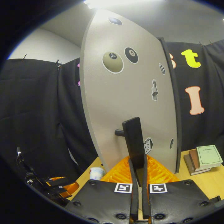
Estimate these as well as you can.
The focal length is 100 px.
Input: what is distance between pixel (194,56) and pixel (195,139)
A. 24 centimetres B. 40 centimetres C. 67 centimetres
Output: C. 67 centimetres
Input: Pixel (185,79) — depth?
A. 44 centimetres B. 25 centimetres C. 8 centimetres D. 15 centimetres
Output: A. 44 centimetres
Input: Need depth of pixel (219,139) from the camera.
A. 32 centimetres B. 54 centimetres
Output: A. 32 centimetres
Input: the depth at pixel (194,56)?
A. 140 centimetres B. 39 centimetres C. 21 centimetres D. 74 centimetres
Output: B. 39 centimetres
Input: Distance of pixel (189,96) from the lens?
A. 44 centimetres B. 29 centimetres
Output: A. 44 centimetres
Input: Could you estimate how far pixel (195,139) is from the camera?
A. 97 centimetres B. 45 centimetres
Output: B. 45 centimetres
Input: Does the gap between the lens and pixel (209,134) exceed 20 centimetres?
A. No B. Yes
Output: B. Yes
